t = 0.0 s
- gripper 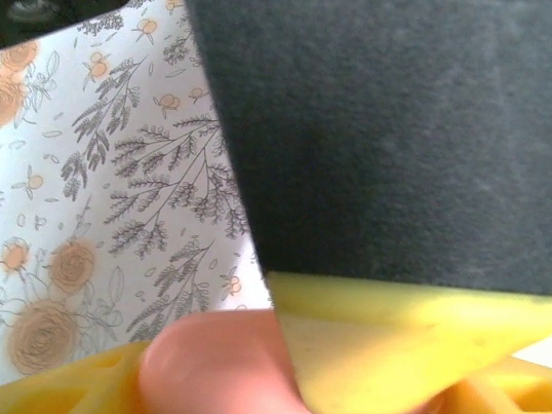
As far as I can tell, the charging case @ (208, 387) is 0.067 meters from the camera.
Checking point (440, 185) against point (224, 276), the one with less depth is point (440, 185).
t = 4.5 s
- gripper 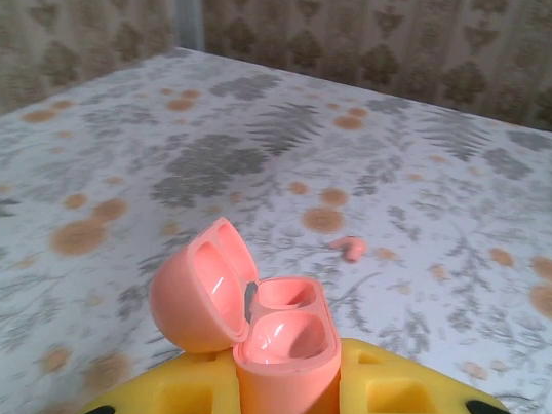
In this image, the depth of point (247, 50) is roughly 0.794 meters.
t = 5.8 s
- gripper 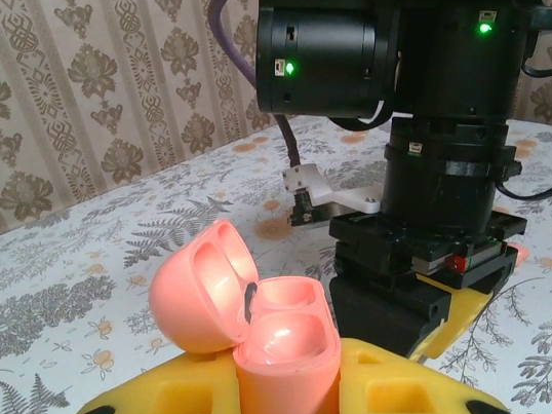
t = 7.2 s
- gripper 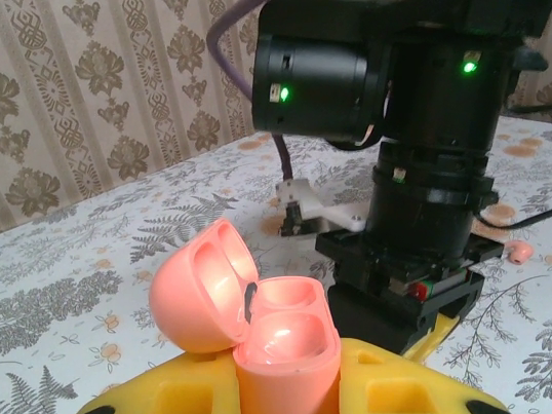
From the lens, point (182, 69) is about 0.652 meters away.
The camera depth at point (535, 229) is 0.395 meters.
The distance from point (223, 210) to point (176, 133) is 0.242 meters.
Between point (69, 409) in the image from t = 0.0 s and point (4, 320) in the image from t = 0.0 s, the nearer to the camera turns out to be point (69, 409) in the image from t = 0.0 s.
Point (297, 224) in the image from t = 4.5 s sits 0.375 meters from the camera.
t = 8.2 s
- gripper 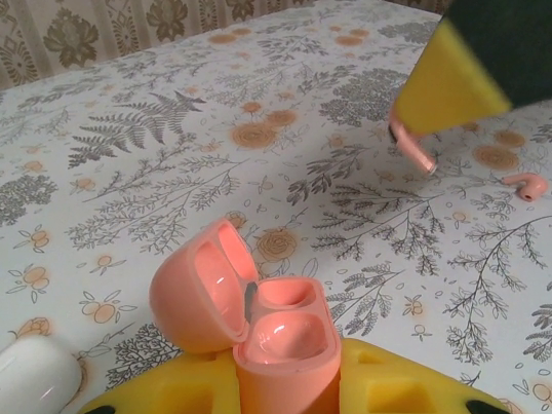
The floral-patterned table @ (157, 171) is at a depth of 0.340 meters.
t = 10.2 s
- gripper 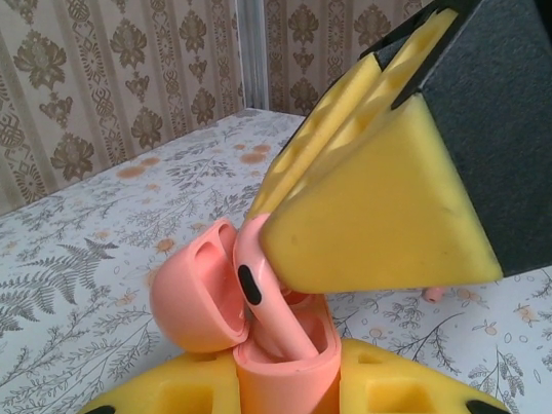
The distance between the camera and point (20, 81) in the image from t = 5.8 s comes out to 0.514 meters.
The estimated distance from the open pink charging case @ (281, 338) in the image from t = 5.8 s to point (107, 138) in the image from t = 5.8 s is 0.596 meters.
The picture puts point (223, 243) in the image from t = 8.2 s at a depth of 0.104 meters.
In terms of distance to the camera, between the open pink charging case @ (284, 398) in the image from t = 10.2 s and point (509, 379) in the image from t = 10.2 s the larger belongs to point (509, 379) in the image from t = 10.2 s.
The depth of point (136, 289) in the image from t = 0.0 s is 0.227 meters.
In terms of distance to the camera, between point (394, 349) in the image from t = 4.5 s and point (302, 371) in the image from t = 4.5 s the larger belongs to point (394, 349) in the image from t = 4.5 s.
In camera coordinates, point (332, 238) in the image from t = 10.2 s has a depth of 0.072 meters.
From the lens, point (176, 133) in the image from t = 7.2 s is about 0.679 meters away.
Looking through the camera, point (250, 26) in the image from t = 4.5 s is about 0.763 meters away.
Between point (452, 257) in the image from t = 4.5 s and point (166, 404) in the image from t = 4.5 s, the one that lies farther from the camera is point (452, 257) in the image from t = 4.5 s.
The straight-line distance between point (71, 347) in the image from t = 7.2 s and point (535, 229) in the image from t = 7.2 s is 0.444 meters.
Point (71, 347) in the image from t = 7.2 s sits 0.327 meters from the camera.
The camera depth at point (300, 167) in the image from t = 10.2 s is 0.098 meters.
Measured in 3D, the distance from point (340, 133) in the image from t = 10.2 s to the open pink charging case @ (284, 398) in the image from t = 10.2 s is 0.051 meters.
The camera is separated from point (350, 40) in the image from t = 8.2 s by 0.572 meters.
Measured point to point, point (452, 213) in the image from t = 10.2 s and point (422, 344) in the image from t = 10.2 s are 0.267 meters apart.
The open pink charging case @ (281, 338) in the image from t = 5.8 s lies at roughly 0.083 meters from the camera.
